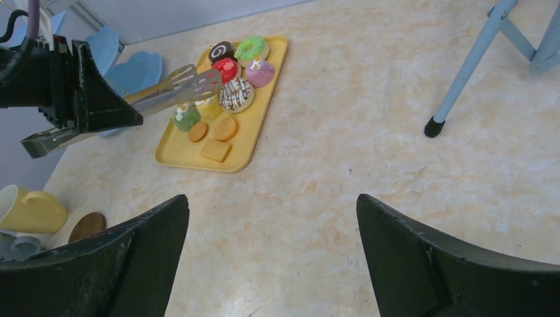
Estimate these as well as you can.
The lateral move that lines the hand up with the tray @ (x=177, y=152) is 19.3 cm left.
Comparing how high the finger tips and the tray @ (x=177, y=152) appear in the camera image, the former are lower.
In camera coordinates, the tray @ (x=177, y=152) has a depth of 55.2 cm.
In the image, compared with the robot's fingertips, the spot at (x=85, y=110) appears higher.
